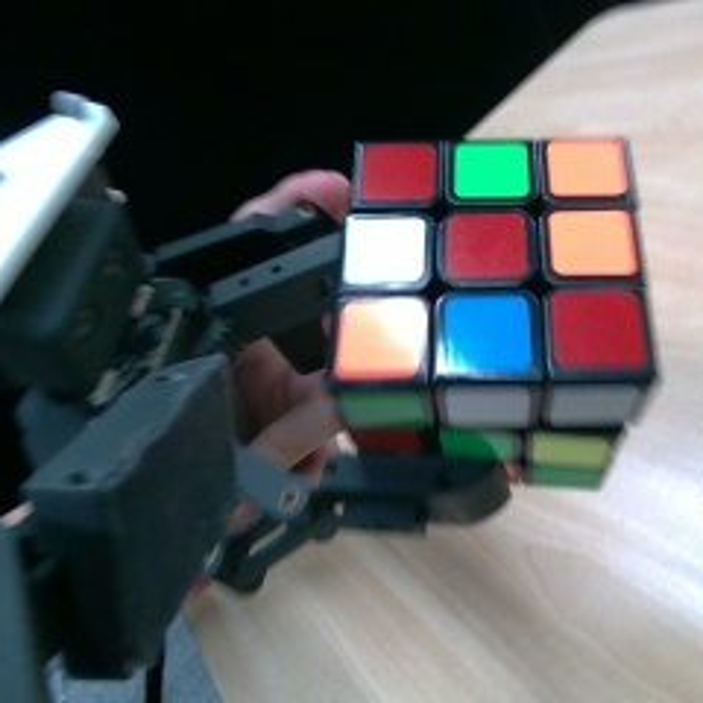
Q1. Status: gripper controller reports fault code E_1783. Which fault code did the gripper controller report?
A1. E_1783

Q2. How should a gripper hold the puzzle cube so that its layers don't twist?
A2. Grip it gently and evenly on opposite sides, keeping the pressure centred so that no layer turns.

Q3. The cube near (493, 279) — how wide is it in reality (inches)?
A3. 2.1

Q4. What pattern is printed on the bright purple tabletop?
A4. The tabletop isn't purple; it's a light wood colour with a wood-grain look.

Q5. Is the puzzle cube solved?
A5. No, its colours are mixed.

